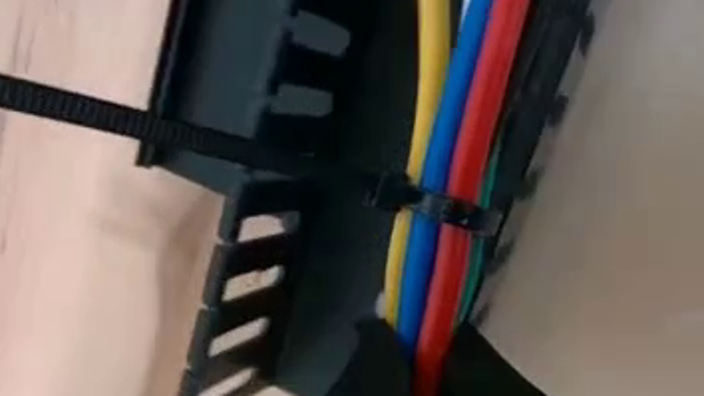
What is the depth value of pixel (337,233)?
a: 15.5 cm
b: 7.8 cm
a

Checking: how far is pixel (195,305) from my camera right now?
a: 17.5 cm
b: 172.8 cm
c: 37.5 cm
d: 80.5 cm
a

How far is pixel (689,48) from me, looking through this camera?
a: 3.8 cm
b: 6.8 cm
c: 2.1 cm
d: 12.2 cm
d

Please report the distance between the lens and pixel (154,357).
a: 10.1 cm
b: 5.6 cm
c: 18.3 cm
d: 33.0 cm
c

